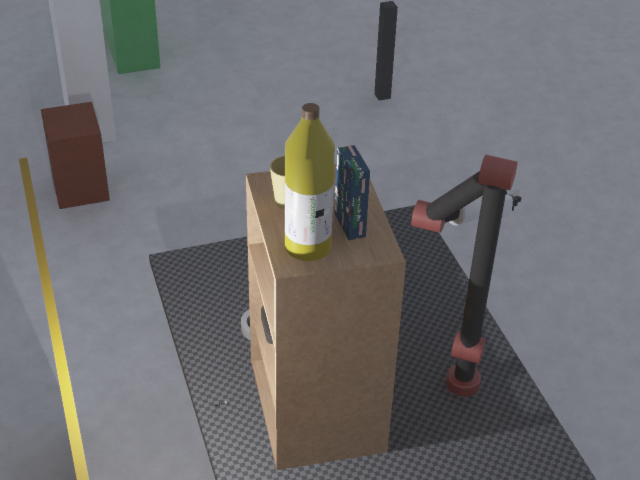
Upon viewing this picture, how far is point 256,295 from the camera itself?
2.413 m

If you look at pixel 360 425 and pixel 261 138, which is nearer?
pixel 360 425

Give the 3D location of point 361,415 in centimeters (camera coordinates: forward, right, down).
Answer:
(225.6, 8.8, 37.2)

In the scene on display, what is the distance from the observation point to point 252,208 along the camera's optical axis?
7.387ft

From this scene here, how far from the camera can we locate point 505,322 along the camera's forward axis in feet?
11.778

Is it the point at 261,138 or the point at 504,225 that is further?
the point at 261,138

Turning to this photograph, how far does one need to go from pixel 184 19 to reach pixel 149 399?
2.436 meters

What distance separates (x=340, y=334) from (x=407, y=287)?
0.716 m

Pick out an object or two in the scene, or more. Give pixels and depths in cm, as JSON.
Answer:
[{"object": "bottle", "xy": [309, 187], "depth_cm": 188.5}]

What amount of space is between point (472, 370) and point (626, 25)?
327.5cm

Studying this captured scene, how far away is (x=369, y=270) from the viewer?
199.2 cm

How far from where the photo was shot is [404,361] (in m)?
2.569

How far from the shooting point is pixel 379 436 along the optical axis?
7.592 feet

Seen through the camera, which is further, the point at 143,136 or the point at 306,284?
the point at 143,136

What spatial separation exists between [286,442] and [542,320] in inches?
62.33

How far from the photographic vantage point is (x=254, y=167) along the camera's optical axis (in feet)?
13.905

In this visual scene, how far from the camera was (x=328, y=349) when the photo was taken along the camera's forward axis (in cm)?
210.4

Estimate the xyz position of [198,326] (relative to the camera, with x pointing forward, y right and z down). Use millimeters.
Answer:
(2645, -302, 215)
